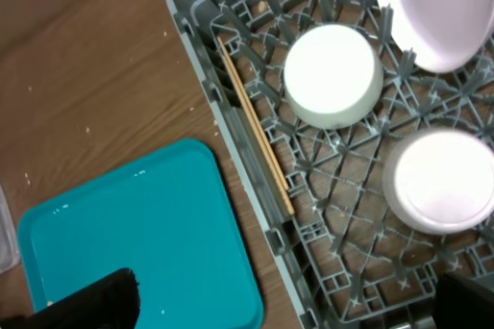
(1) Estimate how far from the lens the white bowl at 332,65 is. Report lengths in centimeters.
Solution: Approximately 33.1 cm.
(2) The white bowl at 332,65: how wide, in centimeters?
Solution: Approximately 10.6 cm.
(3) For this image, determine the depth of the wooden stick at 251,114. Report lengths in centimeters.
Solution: Approximately 42.9 cm.
